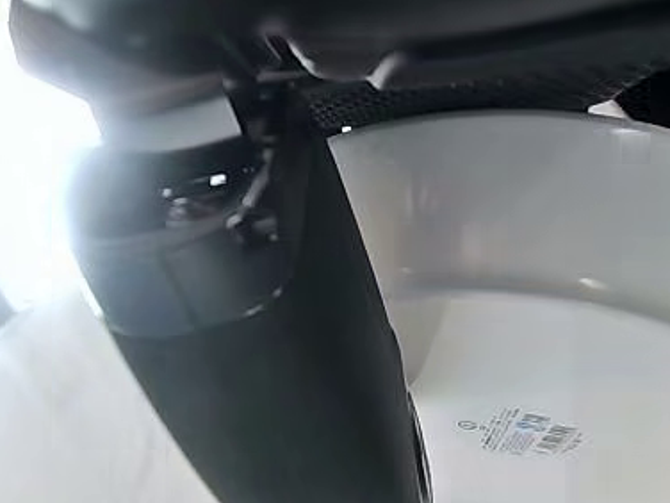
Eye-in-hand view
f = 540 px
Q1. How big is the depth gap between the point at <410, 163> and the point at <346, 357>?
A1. ~0.041 meters.

